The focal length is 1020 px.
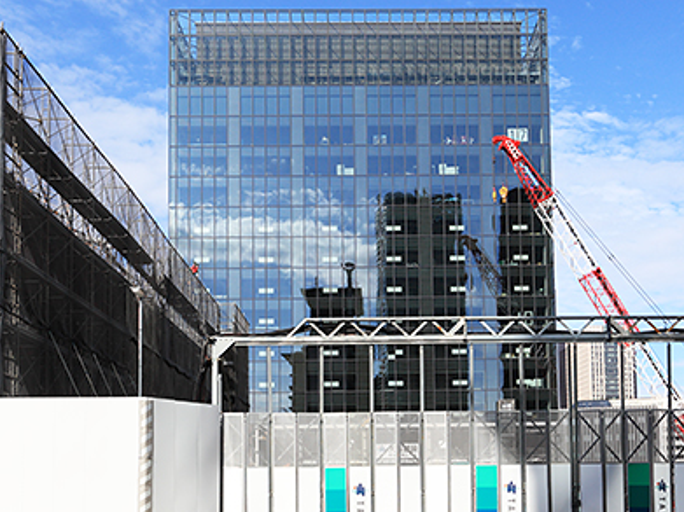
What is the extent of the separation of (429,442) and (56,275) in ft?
45.5

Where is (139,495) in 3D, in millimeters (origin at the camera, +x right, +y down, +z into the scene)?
(-4189, 4954, 21271)

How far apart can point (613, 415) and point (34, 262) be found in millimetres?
16960

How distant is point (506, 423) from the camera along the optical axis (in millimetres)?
25653

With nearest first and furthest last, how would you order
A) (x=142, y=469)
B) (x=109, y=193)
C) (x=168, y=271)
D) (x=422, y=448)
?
(x=142, y=469)
(x=422, y=448)
(x=109, y=193)
(x=168, y=271)

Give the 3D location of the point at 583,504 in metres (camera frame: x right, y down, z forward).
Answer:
(6.12, 6.30, 25.67)

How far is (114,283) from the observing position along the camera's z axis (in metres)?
40.0

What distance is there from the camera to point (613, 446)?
2611 cm

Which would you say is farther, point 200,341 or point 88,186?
point 200,341

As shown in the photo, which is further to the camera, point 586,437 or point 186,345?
point 186,345

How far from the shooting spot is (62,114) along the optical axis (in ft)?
112

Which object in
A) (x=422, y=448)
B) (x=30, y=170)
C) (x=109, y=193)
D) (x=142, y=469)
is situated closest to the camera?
(x=142, y=469)

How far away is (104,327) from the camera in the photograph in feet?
125

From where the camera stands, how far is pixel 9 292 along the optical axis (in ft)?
92.2

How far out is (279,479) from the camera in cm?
2555

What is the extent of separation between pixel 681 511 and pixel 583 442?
2959 millimetres

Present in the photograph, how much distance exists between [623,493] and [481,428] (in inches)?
158

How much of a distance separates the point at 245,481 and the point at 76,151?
1535 centimetres

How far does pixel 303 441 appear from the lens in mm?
25718

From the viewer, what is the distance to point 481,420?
25.9 meters

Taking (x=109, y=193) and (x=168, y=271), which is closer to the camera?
(x=109, y=193)

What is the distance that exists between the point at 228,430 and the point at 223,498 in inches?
66.2

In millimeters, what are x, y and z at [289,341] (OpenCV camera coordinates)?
(-1419, 2326, 27822)
